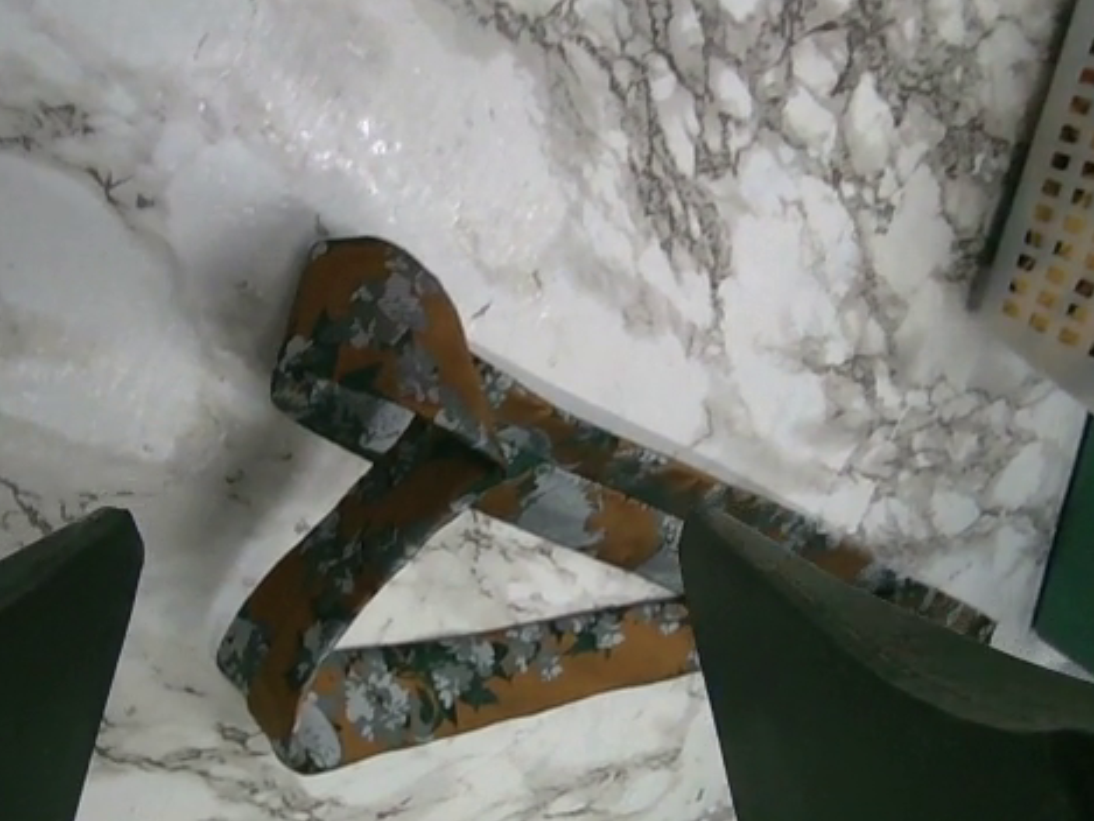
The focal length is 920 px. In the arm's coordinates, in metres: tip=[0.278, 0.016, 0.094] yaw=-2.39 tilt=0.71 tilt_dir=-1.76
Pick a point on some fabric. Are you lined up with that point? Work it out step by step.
Fabric: at (379, 372)
Spot straight below the gripper: (216, 357)
Gap right in the image ≈ 0.020 m
Gap up in the image ≈ 0.006 m
Image right, in the arm's axes = (cos(yaw), sin(yaw)) = (cos(-2.39), sin(-2.39)) = (-0.731, -0.683)
Image up, in the arm's axes = (-sin(yaw), cos(yaw)) = (0.683, -0.731)
Move = gap right × image right + gap up × image up = 0.020 × (-0.731, -0.683) + 0.006 × (0.683, -0.731) = (-0.011, -0.018) m
Goal = tip + move = (0.278, 0.016) + (-0.011, -0.018) = (0.267, -0.002) m
Distance to move = √((-0.011)² + (-0.018)²) = 0.021 m
Lined up (within 0.02 m)? 0.021 ≥ 0.02, so no
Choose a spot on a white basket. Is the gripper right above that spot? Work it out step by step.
White basket: at (1088, 283)
Spot straight below the gripper: (216, 357)
Gap right in the image ≈ 0.325 m
Gap up in the image ≈ -0.031 m (as if seen from straight overhead; perspective puts the point's pixel above the landing spot)
Image right, in the arm's axes = (cos(yaw), sin(yaw)) = (cos(-2.39), sin(-2.39)) = (-0.731, -0.683)
Image up, in the arm's axes = (-sin(yaw), cos(yaw)) = (0.683, -0.731)
Move = gap right × image right + gap up × image up = 0.325 × (-0.731, -0.683) + (-0.031) × (0.683, -0.731) = (-0.259, -0.199) m
Goal = tip + move = (0.278, 0.016) + (-0.259, -0.199) = (0.019, -0.183) m
Distance to move = √((-0.259)² + (-0.199)²) = 0.327 m
Lined up (within 0.02 m)? 0.327 ≥ 0.02, so no
